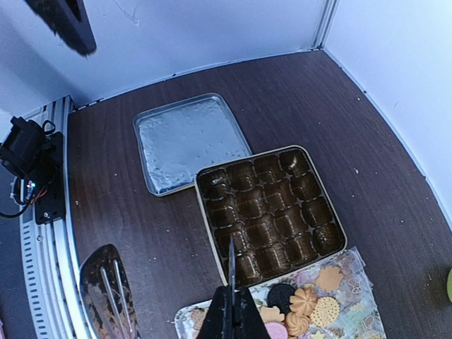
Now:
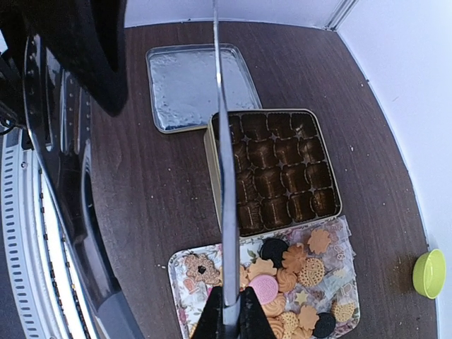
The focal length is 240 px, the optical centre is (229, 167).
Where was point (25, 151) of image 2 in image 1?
[39, 226]
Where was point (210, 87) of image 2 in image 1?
[198, 142]
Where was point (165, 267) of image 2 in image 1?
[173, 322]
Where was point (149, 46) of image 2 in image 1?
[136, 112]
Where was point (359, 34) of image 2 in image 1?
[345, 46]
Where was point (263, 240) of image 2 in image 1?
[269, 287]
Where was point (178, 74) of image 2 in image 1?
[166, 135]
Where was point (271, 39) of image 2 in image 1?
[255, 77]
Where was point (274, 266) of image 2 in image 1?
[281, 312]
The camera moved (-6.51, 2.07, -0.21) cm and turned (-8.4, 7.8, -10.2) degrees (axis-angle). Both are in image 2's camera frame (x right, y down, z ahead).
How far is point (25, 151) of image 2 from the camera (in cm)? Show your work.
In image 1: (39, 226)
Lens distortion: too large to triangulate
Depth ~ 29.3 cm
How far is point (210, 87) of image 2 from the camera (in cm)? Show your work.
In image 1: (198, 142)
Lens distortion: small
Without the rotation = (198, 142) rotated by (8.4, -7.8, 10.2) degrees = (171, 96)
Shift in x = 171 - 210 = -39 px
Pixels from centre = 171 - 229 = -58 px
Depth = (focal length * move right - pixels from centre * move ahead) / shift = (240 * (-6.51) - (-58) * (-0.21)) / (-39) = (-1562.4 - 12.18) / (-39) = -1574.58 / (-39) = 40.4 cm
